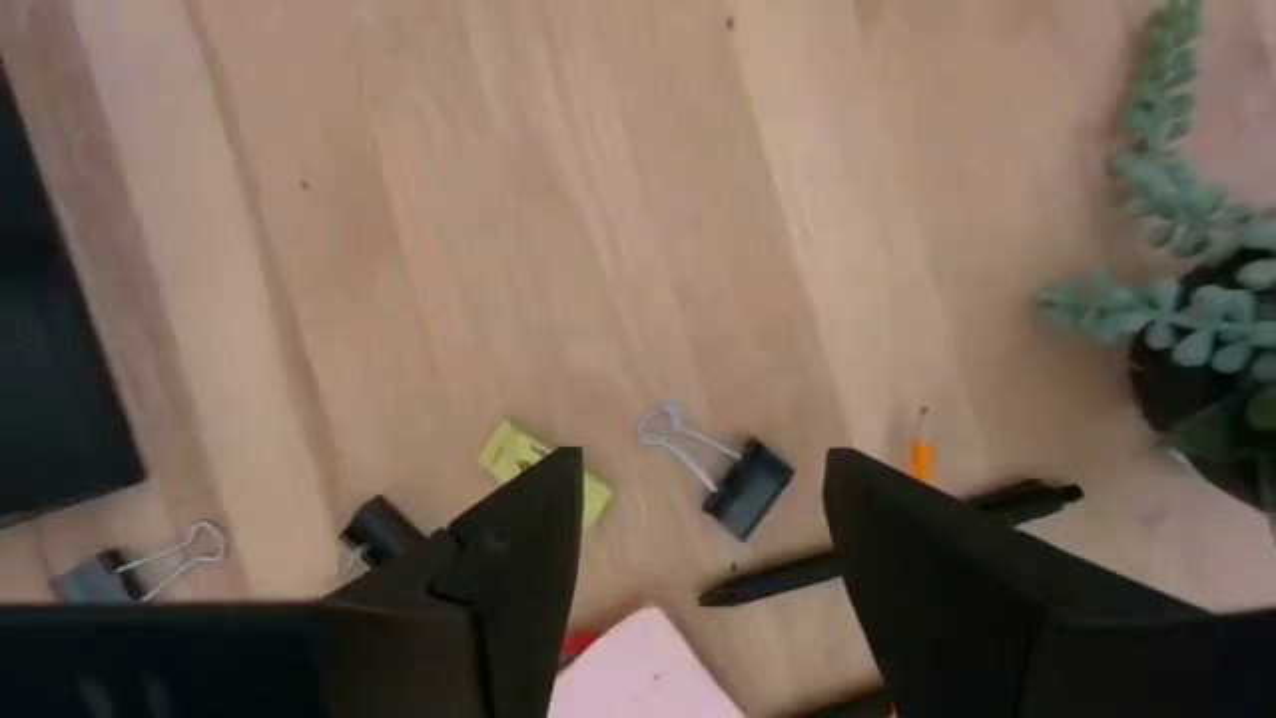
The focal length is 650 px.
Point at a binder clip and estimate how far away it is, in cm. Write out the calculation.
Position in the image: (742, 497)
Edge pixels: (654, 412), (771, 508)
Span in the image = sqrt((771 - 654)^2 + (508 - 412)^2) = 151 px
Physical span: about 5.4 cm
Distance = focal length * physical span / span in the image = 650 * 5.4 / 151 = 23.2 cm
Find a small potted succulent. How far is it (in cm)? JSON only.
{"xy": [1193, 320], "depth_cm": 18.3}
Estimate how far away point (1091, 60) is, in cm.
24.1
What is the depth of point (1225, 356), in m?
0.178
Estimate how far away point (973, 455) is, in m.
0.240
